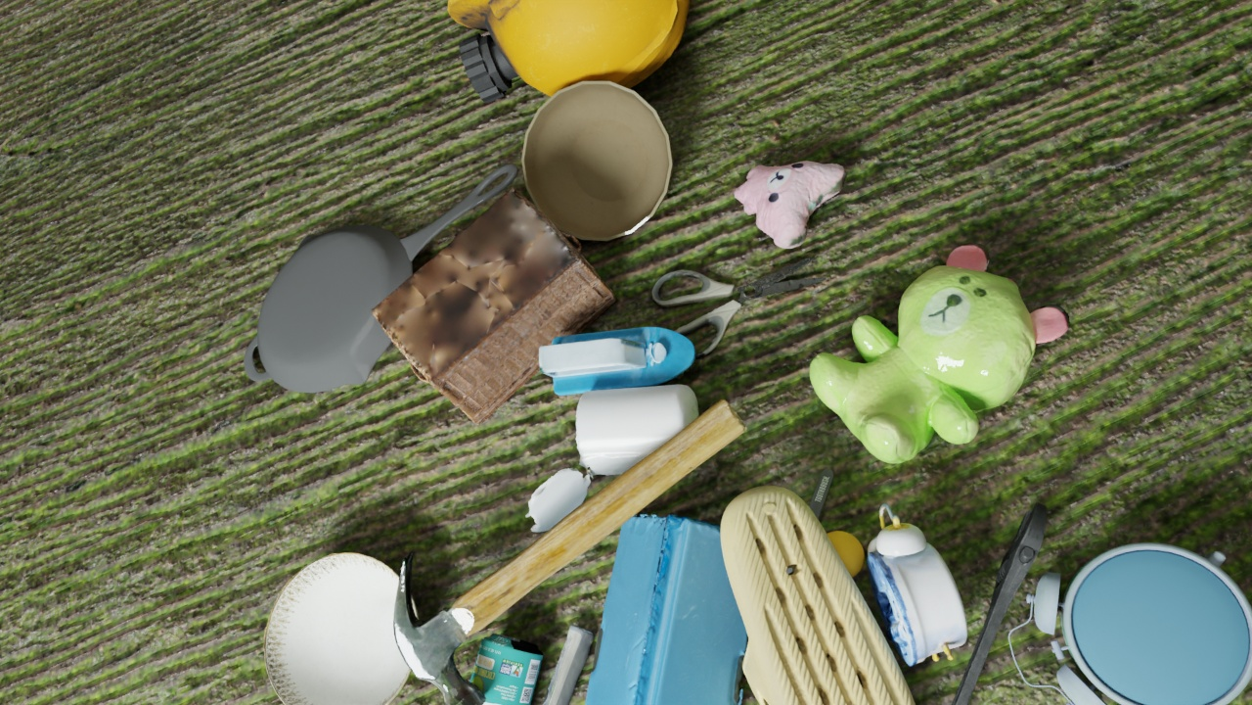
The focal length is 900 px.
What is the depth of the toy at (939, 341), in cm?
75.3
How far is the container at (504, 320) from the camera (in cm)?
85.0
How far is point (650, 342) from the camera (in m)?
0.790
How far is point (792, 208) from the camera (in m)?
0.831
